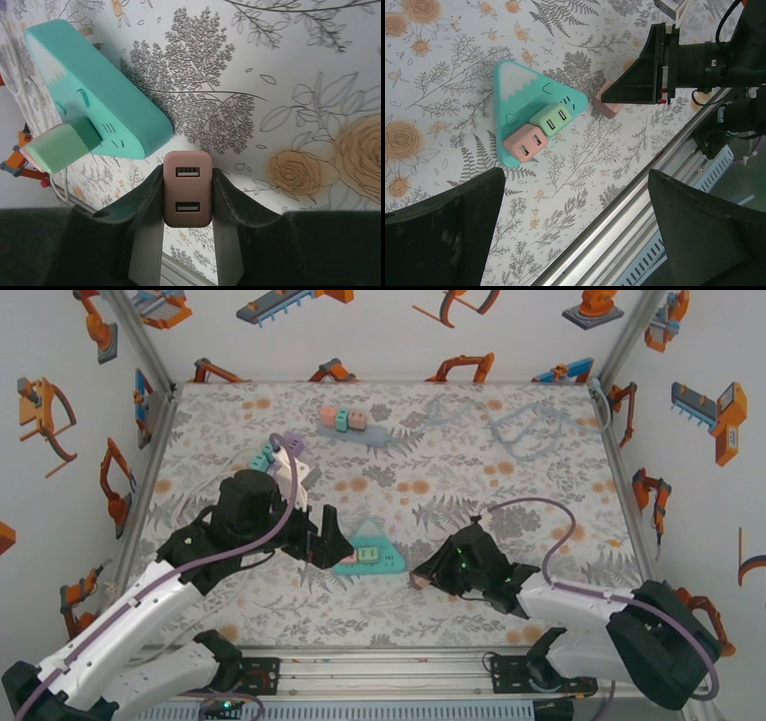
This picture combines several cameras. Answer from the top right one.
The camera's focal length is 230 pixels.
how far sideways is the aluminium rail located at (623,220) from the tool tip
0.082 m right
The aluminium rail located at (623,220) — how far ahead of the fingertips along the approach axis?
0.071 m
